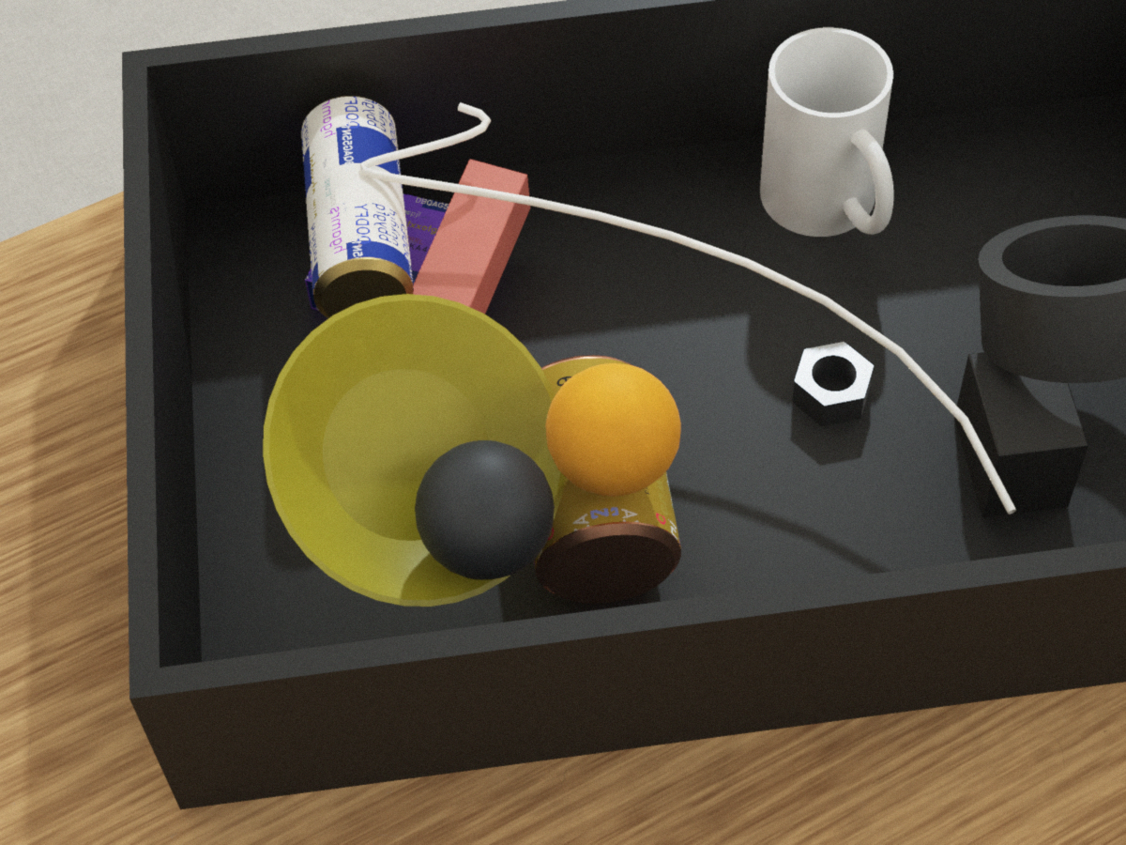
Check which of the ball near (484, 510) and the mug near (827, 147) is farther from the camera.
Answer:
Between the ball near (484, 510) and the mug near (827, 147), the object deeper in the scene is the mug.
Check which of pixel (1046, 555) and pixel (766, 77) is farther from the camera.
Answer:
Between pixel (1046, 555) and pixel (766, 77), the object deeper in the scene is pixel (766, 77).
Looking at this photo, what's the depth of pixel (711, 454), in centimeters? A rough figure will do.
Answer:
The z-distance from the camera to pixel (711, 454) is 110 centimetres.
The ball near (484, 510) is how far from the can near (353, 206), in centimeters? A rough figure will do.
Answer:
Measured point to point, the can near (353, 206) and the ball near (484, 510) are 22 centimetres apart.
